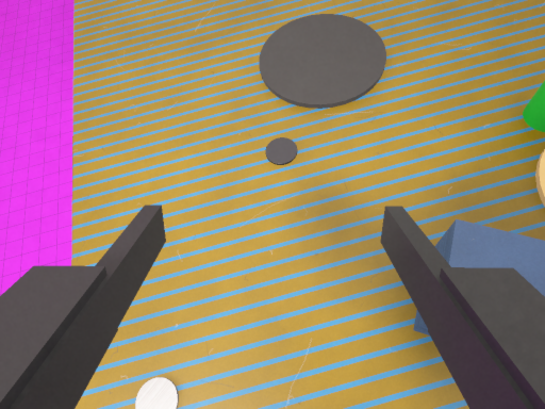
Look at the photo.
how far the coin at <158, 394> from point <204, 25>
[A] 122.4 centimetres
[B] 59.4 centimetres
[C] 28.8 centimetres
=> C
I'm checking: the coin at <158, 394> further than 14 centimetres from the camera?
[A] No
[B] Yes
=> B
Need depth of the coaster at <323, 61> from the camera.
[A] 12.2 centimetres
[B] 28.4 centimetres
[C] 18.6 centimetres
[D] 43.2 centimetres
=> B
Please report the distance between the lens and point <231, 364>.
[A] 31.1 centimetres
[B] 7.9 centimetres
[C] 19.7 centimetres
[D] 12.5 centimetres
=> C
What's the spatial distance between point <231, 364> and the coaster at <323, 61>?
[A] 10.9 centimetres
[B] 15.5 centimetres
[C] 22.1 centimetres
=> C
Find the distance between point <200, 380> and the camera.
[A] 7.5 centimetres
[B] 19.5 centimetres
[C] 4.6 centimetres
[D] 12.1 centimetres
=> B
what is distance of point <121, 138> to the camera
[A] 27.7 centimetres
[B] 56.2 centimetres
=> A
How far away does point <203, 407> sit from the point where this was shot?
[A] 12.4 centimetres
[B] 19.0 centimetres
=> B
